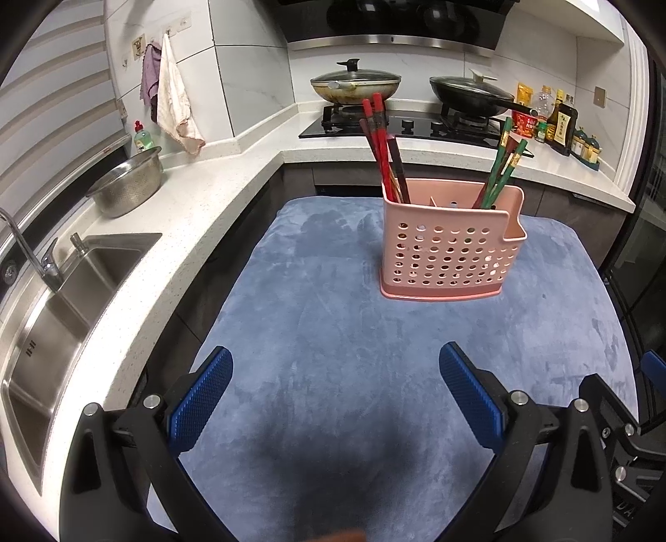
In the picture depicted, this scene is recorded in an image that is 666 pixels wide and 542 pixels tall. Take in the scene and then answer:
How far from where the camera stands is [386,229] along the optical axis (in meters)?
0.274

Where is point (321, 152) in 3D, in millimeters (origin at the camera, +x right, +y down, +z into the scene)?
(-33, -316, 635)

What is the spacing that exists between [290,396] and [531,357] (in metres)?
0.308

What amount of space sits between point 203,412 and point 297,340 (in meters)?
0.240

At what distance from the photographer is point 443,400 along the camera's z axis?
23.7 cm

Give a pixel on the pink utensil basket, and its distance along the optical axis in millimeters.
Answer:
[452,254], 272 millimeters

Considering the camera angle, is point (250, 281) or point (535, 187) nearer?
point (250, 281)

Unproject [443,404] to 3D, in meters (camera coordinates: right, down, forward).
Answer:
(0.120, 0.146, 0.233)

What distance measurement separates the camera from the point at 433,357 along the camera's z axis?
27.4cm

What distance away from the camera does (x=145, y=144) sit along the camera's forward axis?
24.42 inches

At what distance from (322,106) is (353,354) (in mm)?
1146

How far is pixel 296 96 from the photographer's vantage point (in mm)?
1017

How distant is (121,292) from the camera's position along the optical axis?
306mm

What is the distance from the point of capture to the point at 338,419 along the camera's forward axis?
9.37 inches

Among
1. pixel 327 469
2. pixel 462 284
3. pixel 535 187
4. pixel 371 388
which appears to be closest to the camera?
pixel 327 469

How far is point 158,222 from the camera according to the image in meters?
0.449

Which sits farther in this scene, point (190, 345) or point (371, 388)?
point (190, 345)

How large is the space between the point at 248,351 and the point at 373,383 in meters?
0.161
